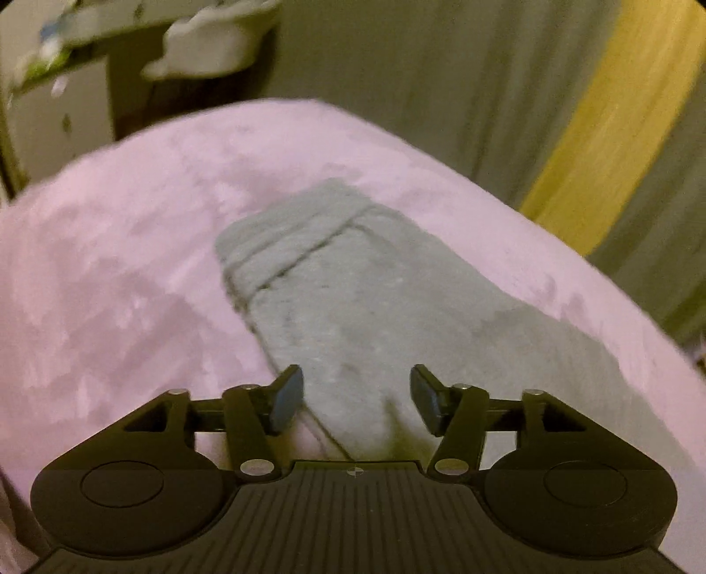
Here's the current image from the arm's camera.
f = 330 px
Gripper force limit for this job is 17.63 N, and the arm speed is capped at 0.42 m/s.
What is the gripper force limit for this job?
The gripper force limit is 17.63 N.
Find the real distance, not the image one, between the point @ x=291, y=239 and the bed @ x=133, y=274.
15.7 cm
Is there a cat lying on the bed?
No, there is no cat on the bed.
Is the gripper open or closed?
The gripper is open, with a clear gap between its two fingers.
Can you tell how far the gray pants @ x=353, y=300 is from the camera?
22.1 cm
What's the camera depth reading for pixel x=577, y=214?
94.5 cm
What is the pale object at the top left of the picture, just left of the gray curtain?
It looks like a white chair with a curved seat.
